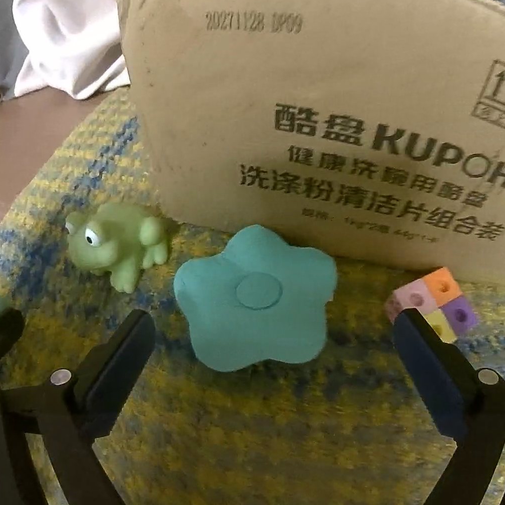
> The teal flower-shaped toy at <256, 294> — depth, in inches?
The teal flower-shaped toy at <256, 294> sits 5.4 in from the camera.
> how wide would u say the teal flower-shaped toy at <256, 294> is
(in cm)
Edge to edge, the teal flower-shaped toy at <256, 294> spans 7.5 cm.
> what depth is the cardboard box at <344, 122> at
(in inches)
The distance from the camera to the cardboard box at <344, 122> is 4.1 in.
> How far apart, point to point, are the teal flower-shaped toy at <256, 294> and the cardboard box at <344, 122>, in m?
The teal flower-shaped toy at <256, 294> and the cardboard box at <344, 122> sit about 0.083 m from each other.
